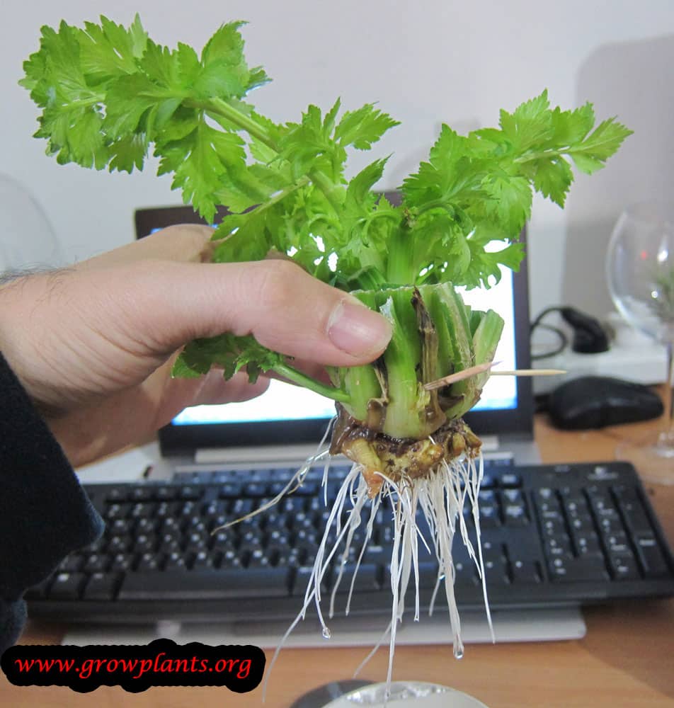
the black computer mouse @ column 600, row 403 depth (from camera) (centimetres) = 97
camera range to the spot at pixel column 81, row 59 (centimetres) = 58
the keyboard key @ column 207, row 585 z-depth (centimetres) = 75
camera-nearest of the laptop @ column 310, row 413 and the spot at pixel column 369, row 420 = spot at pixel column 369, row 420
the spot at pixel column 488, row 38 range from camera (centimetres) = 94
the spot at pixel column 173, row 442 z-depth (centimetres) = 97
